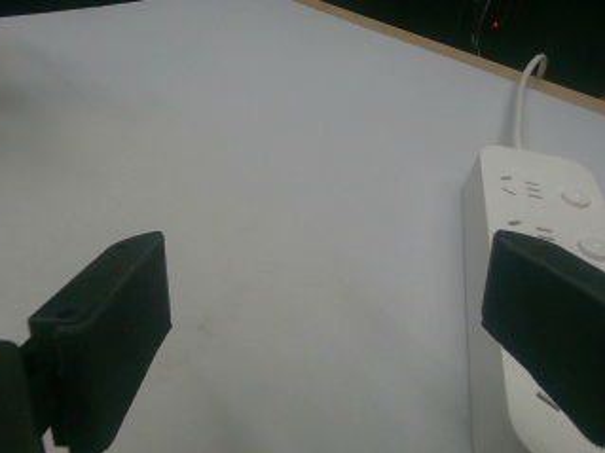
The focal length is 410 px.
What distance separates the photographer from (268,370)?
0.570ft

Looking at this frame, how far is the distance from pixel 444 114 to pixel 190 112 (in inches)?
8.67

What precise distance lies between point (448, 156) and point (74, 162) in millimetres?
268

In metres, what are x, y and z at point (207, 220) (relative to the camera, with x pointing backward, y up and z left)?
(-0.238, 0.003, 0.056)

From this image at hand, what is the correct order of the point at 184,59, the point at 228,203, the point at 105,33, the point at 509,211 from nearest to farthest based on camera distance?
the point at 509,211
the point at 228,203
the point at 184,59
the point at 105,33

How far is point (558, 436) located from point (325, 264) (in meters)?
0.122

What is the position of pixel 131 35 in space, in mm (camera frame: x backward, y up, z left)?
(-447, 213, 190)

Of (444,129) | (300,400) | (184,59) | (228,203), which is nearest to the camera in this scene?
(300,400)

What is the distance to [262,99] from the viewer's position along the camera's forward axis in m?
0.360

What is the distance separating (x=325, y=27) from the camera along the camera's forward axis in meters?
0.527

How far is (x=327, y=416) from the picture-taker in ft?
0.533

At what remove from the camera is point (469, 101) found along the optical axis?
1.298 ft

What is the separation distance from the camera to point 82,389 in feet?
0.197

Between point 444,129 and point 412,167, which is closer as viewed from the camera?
point 412,167

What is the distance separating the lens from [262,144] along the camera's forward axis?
304 mm

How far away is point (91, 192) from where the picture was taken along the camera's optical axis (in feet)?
0.808

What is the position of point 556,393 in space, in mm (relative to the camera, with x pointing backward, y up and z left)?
(-79, -31, -47)

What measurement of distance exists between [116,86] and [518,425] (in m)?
0.371

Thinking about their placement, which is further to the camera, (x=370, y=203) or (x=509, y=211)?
(x=370, y=203)

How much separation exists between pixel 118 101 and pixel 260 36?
8.51 inches

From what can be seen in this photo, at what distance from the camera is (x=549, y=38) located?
1637mm

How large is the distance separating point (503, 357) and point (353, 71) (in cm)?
34.5

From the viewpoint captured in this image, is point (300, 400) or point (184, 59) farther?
point (184, 59)
